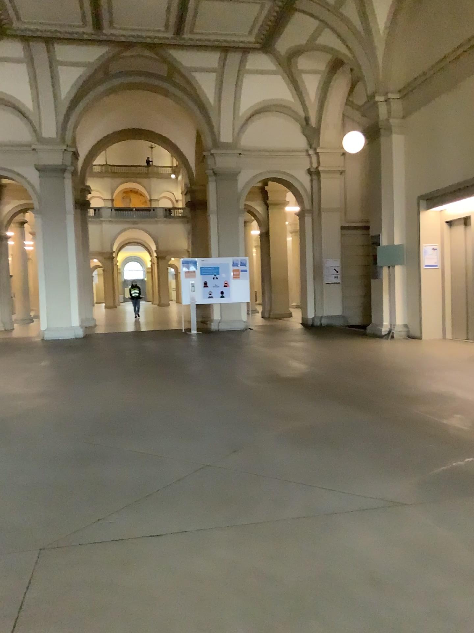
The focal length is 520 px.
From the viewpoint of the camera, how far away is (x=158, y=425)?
4.00 metres

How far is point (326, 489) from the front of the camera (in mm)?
2650

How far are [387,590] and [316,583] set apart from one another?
0.24 m

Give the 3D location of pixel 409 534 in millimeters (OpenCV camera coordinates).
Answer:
(710, 915, 2143)

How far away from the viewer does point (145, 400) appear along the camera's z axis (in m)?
4.82

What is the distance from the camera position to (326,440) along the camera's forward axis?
3.51m

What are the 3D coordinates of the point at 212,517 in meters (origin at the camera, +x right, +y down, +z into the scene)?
(-0.11, 0.93, 2.37)

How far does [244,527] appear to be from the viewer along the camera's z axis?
7.40 feet

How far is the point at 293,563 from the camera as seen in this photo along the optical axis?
1.94 m

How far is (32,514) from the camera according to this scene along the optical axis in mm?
2461

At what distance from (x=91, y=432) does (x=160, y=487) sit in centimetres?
128

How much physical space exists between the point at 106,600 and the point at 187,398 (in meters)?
3.12

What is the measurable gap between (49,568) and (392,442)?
223cm

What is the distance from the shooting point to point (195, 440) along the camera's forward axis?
11.8ft

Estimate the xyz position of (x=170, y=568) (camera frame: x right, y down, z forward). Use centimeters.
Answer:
(-24, 95, 193)

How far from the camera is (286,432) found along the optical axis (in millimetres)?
3723
